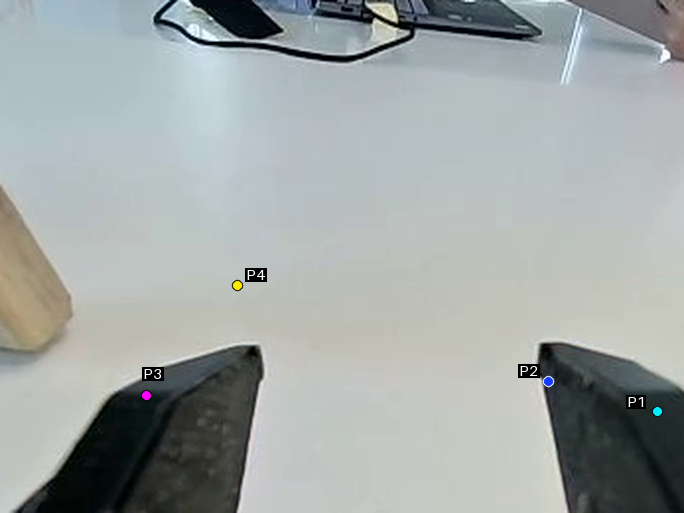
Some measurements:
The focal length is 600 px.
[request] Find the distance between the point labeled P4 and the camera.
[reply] 19.7 cm.
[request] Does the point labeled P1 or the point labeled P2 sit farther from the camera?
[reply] The point labeled P2.
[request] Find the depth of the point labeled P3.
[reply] 7.5 cm.
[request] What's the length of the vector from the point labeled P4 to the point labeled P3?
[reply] 12.2 cm.
